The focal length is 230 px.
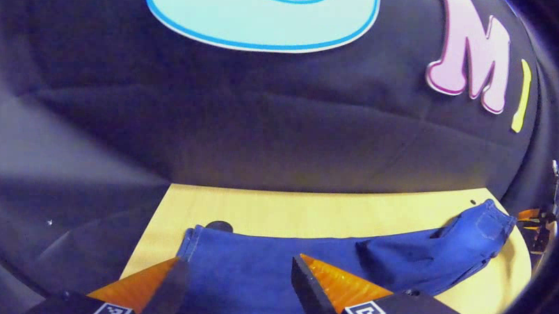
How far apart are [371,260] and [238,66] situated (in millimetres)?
418

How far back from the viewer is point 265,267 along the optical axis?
318mm

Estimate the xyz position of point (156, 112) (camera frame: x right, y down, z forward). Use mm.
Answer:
(-180, -77, 289)

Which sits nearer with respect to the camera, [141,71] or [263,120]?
[141,71]

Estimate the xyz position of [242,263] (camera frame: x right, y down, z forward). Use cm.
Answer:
(-5.3, 19.5, 31.6)

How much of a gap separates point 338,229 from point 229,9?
45.4 cm

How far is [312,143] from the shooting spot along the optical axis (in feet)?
1.20

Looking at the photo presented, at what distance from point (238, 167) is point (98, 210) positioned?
35.5 centimetres

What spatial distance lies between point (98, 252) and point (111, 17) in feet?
1.75

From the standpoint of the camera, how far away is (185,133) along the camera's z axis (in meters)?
0.33

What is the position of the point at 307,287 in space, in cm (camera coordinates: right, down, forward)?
(2.0, 8.6, 10.9)

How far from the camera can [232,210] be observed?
435 millimetres

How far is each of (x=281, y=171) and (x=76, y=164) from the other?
0.41m

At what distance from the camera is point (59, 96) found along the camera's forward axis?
0.22m

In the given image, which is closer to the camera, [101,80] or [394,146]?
[101,80]

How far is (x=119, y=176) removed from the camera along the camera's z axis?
0.38 metres

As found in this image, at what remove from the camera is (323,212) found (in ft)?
1.51

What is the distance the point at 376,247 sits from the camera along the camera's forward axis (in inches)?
14.20

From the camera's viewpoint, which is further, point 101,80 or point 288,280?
point 288,280

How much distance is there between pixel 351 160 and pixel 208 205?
0.30 m

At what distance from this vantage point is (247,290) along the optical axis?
0.28 meters
